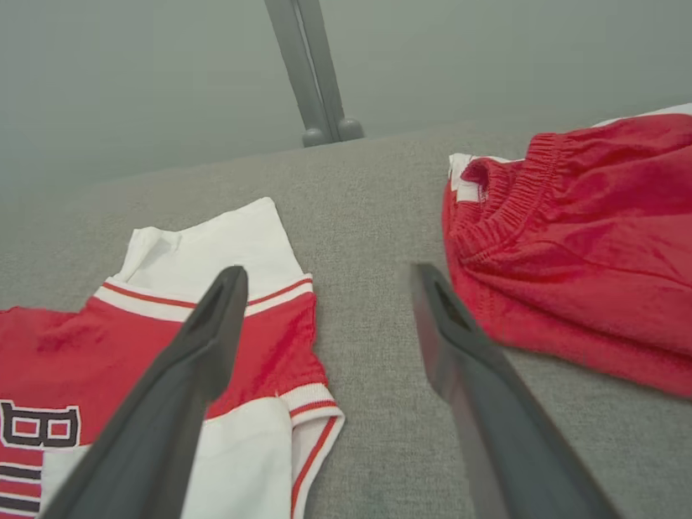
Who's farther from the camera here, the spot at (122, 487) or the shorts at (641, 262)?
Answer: the shorts at (641, 262)
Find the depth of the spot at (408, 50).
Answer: 57.2 cm
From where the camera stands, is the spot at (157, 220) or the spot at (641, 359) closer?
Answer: the spot at (641, 359)
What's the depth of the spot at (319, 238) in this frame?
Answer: 27.8 cm
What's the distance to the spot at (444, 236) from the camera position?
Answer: 25.6 cm
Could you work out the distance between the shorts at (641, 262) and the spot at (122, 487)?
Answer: 21.2 cm
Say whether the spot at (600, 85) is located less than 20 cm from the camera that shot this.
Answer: no
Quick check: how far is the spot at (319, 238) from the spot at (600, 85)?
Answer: 52.6 cm
